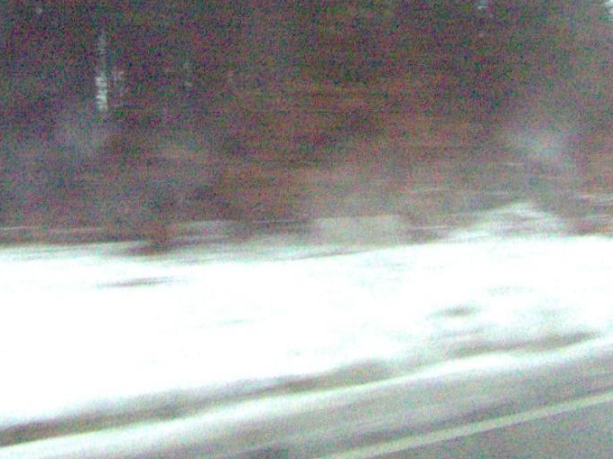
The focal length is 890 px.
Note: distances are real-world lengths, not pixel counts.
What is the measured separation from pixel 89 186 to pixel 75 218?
203 cm

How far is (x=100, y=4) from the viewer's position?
1035 centimetres

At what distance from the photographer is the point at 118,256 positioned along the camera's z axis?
8.69 meters

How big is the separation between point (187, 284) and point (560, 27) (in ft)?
38.9

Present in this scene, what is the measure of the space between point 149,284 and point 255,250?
294 centimetres

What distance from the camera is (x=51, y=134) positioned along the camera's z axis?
14402mm

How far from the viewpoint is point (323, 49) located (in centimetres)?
1566

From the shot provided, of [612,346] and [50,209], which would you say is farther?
[50,209]

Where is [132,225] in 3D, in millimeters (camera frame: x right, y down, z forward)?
(-1964, -18, 9964)

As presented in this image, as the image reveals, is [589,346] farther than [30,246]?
No

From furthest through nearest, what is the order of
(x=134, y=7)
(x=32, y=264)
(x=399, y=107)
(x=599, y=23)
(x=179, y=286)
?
(x=599, y=23)
(x=399, y=107)
(x=134, y=7)
(x=32, y=264)
(x=179, y=286)

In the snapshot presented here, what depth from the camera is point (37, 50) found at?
46.9ft

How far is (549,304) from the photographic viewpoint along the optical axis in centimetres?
907

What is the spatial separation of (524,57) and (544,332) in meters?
9.67

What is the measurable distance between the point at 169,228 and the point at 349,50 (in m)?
7.69

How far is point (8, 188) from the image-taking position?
13.9 m

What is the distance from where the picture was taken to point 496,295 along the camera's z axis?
8.82 meters

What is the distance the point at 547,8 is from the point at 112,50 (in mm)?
9767

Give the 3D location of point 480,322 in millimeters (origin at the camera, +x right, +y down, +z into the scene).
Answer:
(1420, 742, 8249)

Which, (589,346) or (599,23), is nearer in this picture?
(589,346)

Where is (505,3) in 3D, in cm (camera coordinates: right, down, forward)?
(355, -404, 1733)

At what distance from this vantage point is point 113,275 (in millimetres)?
7891

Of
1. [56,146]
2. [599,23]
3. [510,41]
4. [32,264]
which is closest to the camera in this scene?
[32,264]
